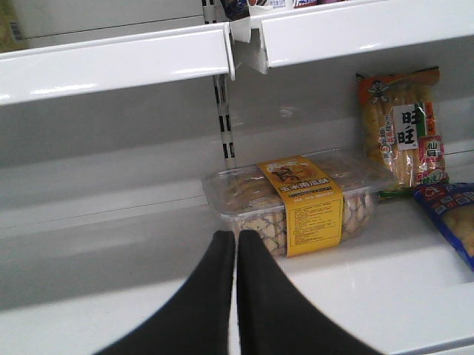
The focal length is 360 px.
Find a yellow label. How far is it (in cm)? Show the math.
Location: (304, 203)
Edge pixels: (285, 208), (342, 190)
Apparent span = sqrt((342 - 285)^2 + (208 - 190)^2) = 60 px
True span: about 7.3 cm
Depth = focal length * true span / apparent span = 360 * 7.3 / 60 = 43.8 cm
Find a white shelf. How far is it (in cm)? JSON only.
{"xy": [112, 244], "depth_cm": 57.5}
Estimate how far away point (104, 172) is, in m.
0.62
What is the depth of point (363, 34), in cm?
22.3
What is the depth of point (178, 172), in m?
0.63
